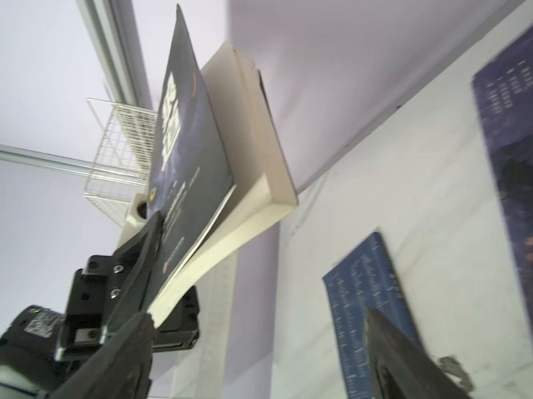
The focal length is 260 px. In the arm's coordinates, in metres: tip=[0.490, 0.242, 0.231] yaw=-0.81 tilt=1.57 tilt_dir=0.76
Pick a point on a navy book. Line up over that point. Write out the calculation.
Navy book: pixel (361, 283)
Going straight down, the gripper lands: right of the image
Error right in the image ≈ -0.150 m
Error up in the image ≈ 0.187 m
Image right, in the arm's axes = (cos(yaw), sin(yaw)) = (cos(-0.81), sin(-0.81)) = (0.689, -0.724)
Image up, in the arm's axes = (-sin(yaw), cos(yaw)) = (0.724, 0.689)
Move = error right · image right + error up · image up = -0.150 · (0.689, -0.724) + 0.187 · (0.724, 0.689) = (0.032, 0.237) m
Goal = tip + move = (0.490, 0.242) + (0.032, 0.237) = (0.522, 0.479) m
Length of the move = √(0.032² + 0.237²) = 0.239 m
Already lined up (within 0.02 m)? 0.239 ≥ 0.02, so no
